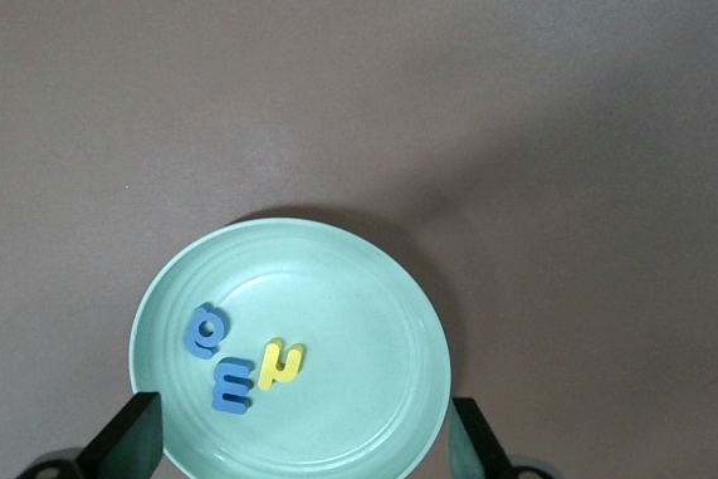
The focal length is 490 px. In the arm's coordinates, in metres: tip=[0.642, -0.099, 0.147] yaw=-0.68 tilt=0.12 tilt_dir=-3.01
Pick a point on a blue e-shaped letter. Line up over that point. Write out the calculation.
Blue e-shaped letter: at (234, 386)
Where the gripper would land: (340, 295)
Offset right in the image ≈ -0.071 m
Offset up in the image ≈ -0.062 m
Image right, in the arm's axes = (cos(yaw), sin(yaw)) = (cos(-0.68), sin(-0.68)) = (0.778, -0.629)
Image up, in the arm's axes = (-sin(yaw), cos(yaw)) = (0.629, 0.778)
Move = offset right × image right + offset up × image up = -0.071 × (0.778, -0.629) + (-0.062) × (0.629, 0.778) = (-0.094, -0.004) m
New position = tip + move = (0.642, -0.099) + (-0.094, -0.004) = (0.548, -0.103) m
Length of the move = √((-0.094)² + (-0.004)²) = 0.094 m
Lined up already (within 0.02 m)? 0.094 ≥ 0.02, so no
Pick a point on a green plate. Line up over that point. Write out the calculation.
Green plate: at (359, 445)
Where the gripper would land: (340, 295)
Offset right in the image ≈ 0.011 m
Offset up in the image ≈ -0.104 m
Image right, in the arm's axes = (cos(yaw), sin(yaw)) = (cos(-0.68), sin(-0.68)) = (0.778, -0.629)
Image up, in the arm's axes = (-sin(yaw), cos(yaw)) = (0.629, 0.778)
Move = offset right × image right + offset up × image up = 0.011 × (0.778, -0.629) + (-0.104) × (0.629, 0.778) = (-0.057, -0.088) m
New position = tip + move = (0.642, -0.099) + (-0.057, -0.088) = (0.585, -0.187) m
Length of the move = √((-0.057)² + (-0.088)²) = 0.105 m
Lined up already (within 0.02 m)? 0.105 ≥ 0.02, so no
